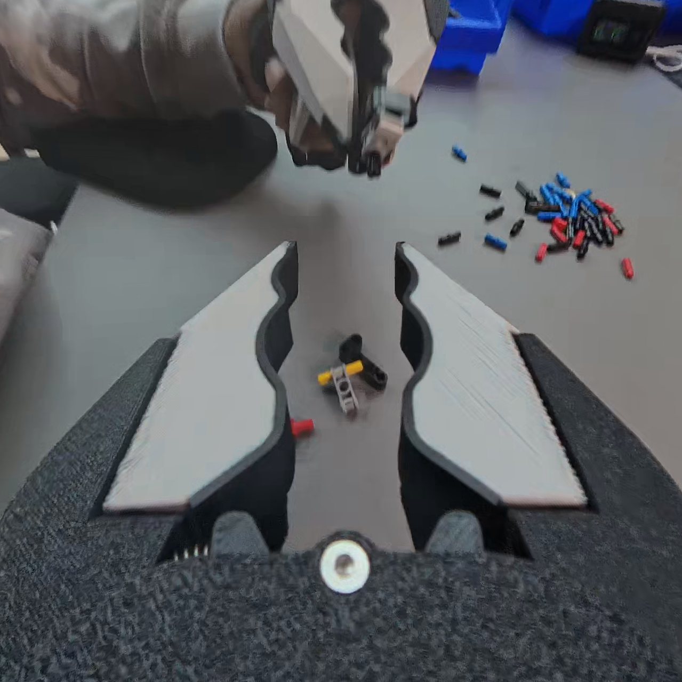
[request] Need depth of point (x=229, y=20) from the camera.
(A) 49.5 centimeters
(B) 23.9 centimeters
(C) 102.5 centimeters
(D) 11.5 centimeters
[reply] (B)
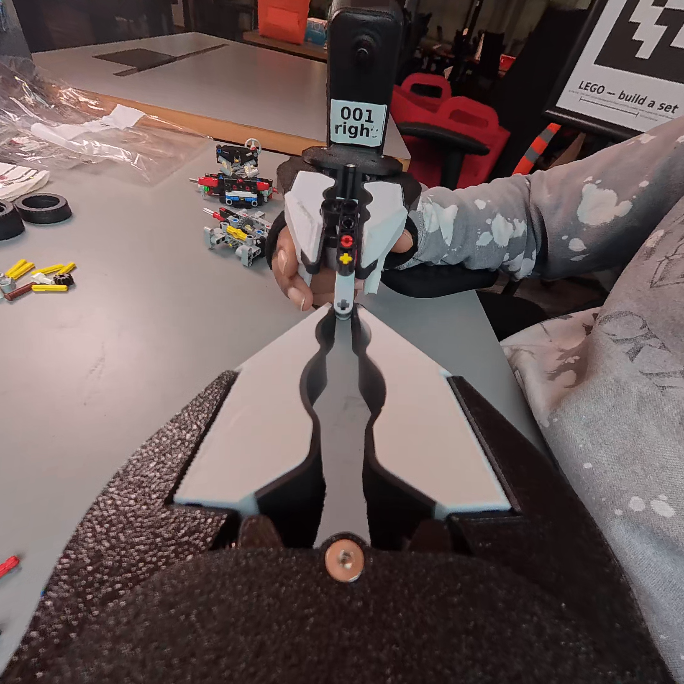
[request] Need depth of point (x=246, y=376) from the camera.
(A) 9.4 centimeters
(B) 5.9 centimeters
[reply] (A)
